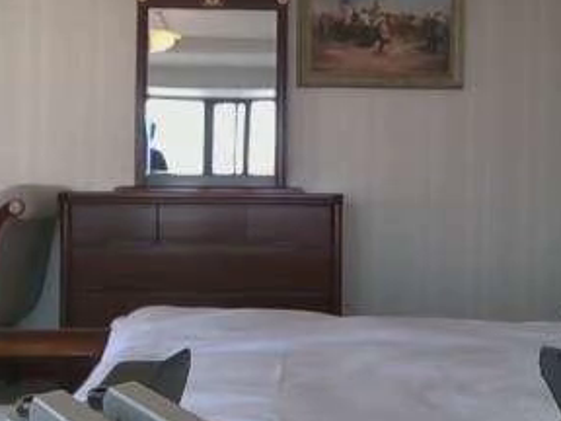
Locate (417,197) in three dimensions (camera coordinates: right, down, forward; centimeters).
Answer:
(66.8, -6.2, 369.3)

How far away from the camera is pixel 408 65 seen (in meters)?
3.668

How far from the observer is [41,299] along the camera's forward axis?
3.531 m

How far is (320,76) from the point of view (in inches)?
144.18

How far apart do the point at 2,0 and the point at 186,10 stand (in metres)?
0.859

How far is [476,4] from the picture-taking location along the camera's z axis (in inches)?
144.47

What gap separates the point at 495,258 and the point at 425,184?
50.1 cm

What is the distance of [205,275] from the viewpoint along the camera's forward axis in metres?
3.198

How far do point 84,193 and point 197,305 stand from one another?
0.647m

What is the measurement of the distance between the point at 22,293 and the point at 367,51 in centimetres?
189.8

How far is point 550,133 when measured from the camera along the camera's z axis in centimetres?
369.1

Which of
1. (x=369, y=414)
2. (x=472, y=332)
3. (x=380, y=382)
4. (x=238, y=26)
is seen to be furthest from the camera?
(x=238, y=26)

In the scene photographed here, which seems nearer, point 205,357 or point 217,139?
point 205,357

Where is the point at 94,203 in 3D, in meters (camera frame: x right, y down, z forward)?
(-0.755, -0.030, 3.188)

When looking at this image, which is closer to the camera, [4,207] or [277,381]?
[277,381]

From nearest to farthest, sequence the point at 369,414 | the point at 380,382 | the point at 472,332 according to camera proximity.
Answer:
1. the point at 369,414
2. the point at 380,382
3. the point at 472,332

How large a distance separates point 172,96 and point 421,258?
1.416 meters

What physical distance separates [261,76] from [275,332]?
7.732 ft

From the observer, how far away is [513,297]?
371.1 cm

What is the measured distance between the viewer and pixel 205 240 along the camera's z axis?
3197 millimetres

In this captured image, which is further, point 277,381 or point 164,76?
point 164,76

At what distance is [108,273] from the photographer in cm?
319.1

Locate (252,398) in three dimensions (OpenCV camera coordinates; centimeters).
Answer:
(-3.5, 24.4, 101.2)
